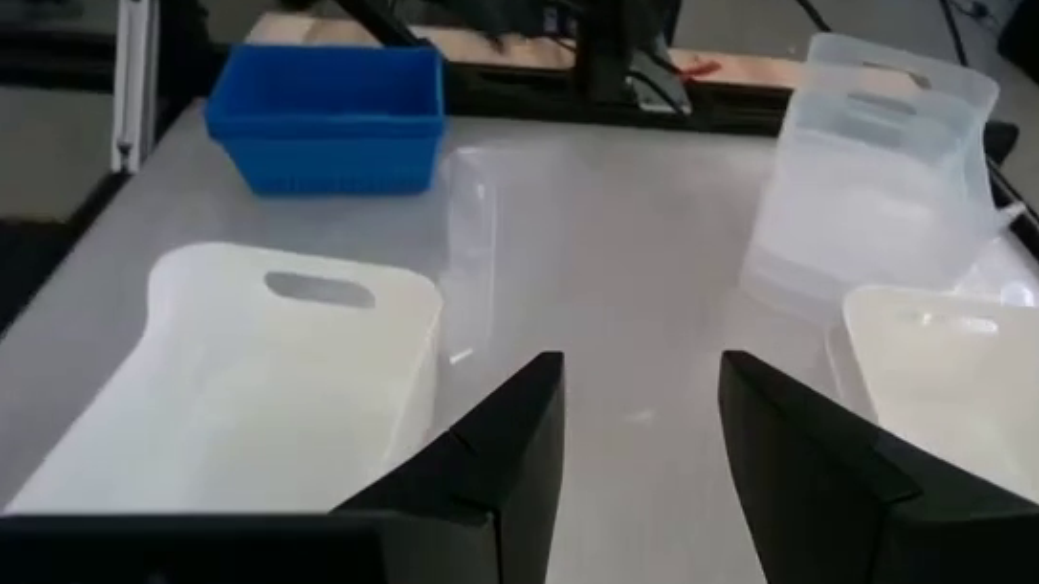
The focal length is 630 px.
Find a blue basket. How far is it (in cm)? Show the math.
Pixel: (362, 119)
Edge pixels: (207, 120), (442, 120)
Size in pixels = 442 - 207 = 235 px
Real size ≈ 14.7 cm
Distance = focal length * real size / size in pixels = 630 * 14.7 / 235 = 39.4 cm
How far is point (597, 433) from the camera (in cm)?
34.8
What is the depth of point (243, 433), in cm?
31.8
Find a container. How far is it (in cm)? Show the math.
Pixel: (877, 205)
Edge pixels: (778, 162), (1003, 224)
Size in pixels = sqrt((1003 - 778)^2 + (224 - 162)^2) = 233 px
Real size ≈ 13.5 cm
Distance = focal length * real size / size in pixels = 630 * 13.5 / 233 = 36.5 cm
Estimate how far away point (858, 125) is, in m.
0.47
